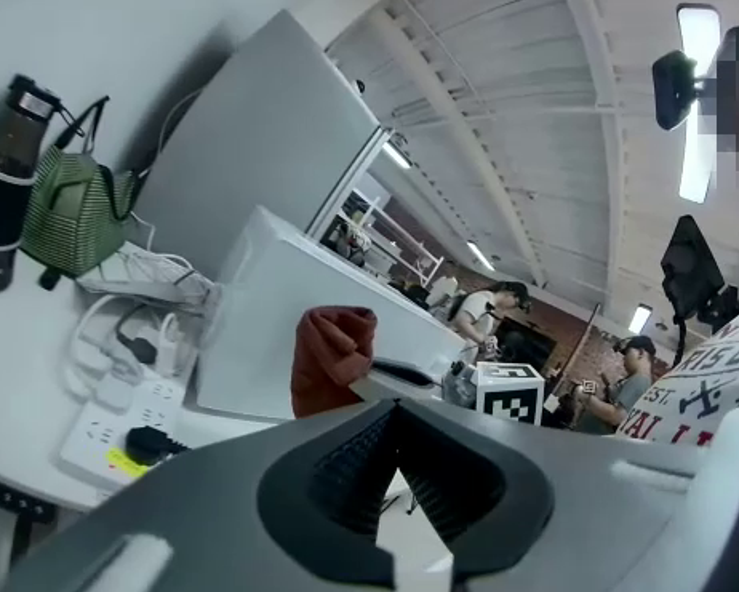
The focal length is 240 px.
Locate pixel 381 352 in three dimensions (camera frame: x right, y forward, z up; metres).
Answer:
(0.019, 0.391, -0.094)

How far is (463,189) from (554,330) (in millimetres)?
2993

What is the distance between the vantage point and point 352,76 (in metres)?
2.41

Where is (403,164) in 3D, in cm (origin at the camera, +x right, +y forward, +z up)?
(44.6, 298.6, 179.7)

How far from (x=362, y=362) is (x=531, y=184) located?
325.9cm

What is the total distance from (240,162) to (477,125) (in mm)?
2615

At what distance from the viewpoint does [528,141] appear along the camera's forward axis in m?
1.85

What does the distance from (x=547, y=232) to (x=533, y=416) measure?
394.9 centimetres

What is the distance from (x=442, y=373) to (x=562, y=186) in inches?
113.20

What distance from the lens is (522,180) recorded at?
95.81 inches

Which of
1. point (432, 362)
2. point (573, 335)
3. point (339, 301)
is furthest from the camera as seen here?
point (573, 335)

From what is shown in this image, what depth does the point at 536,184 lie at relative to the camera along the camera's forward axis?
7.650ft

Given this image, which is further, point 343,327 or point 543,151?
point 543,151

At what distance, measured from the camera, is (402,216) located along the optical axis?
14.516ft

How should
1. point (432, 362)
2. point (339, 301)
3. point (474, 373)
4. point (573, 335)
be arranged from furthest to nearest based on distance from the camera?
1. point (573, 335)
2. point (432, 362)
3. point (339, 301)
4. point (474, 373)

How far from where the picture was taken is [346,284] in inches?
12.05

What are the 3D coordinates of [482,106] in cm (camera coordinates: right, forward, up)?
(106.9, 181.2, 185.8)

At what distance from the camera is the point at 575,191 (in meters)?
1.97

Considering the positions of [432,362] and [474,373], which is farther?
[432,362]

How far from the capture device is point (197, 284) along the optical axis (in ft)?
1.74

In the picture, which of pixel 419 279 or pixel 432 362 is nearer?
pixel 432 362

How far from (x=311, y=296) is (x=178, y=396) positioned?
0.21 m

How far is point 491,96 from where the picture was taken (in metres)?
1.64
